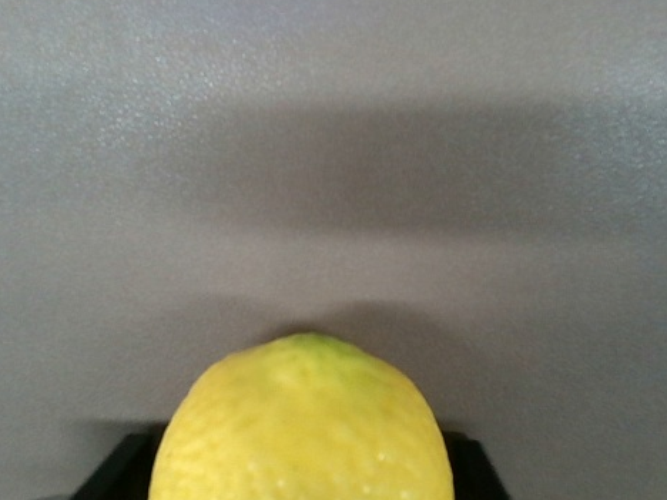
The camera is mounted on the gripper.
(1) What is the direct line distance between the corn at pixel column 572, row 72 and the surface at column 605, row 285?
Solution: I'd need a view that shows the corn, and this one doesn't.
